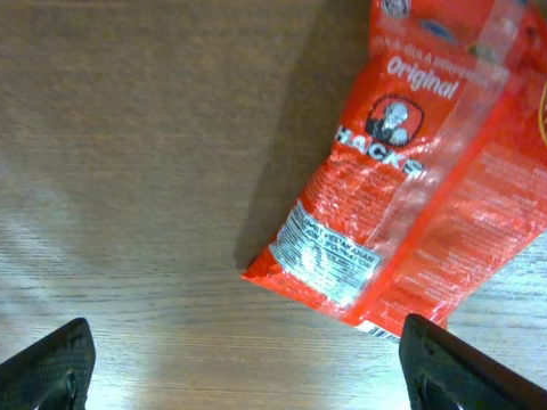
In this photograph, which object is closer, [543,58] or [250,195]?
[543,58]

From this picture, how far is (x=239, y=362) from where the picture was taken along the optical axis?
0.236 m

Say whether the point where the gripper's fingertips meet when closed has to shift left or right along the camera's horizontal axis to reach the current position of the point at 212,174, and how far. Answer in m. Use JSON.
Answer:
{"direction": "left", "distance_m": 0.022}

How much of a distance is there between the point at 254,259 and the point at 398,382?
13.4 cm

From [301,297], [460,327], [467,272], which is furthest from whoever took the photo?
[460,327]

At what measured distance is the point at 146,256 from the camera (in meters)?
0.197

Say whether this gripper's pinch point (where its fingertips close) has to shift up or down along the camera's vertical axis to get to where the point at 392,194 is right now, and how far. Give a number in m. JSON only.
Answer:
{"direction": "up", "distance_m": 0.038}

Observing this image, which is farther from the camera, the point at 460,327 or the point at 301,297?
the point at 460,327

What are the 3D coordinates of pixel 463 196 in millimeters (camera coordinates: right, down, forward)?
(70, -3, 142)

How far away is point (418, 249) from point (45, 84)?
0.566ft

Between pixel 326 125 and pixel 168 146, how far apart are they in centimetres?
7.3

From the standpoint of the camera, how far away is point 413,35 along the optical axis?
12.9 centimetres

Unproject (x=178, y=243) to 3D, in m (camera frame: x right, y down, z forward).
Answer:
(-0.051, 0.020, 0.193)

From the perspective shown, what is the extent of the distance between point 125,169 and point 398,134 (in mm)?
122

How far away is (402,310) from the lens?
161mm

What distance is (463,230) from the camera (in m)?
0.146

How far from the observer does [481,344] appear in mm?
229

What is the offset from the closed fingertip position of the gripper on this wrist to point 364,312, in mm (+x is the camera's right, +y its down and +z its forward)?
(47, 13, 70)

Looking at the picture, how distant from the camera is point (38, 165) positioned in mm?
171

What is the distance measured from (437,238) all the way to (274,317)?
0.108m

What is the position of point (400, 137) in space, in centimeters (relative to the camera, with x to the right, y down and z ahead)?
(4.5, -2.4, 13.6)

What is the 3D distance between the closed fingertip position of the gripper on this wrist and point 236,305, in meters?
0.122

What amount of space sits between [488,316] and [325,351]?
96mm

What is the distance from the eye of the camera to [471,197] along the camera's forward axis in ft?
0.464

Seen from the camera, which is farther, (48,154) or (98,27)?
(48,154)

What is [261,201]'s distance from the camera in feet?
0.598

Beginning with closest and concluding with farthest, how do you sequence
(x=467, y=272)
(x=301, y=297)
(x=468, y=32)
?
(x=468, y=32), (x=467, y=272), (x=301, y=297)
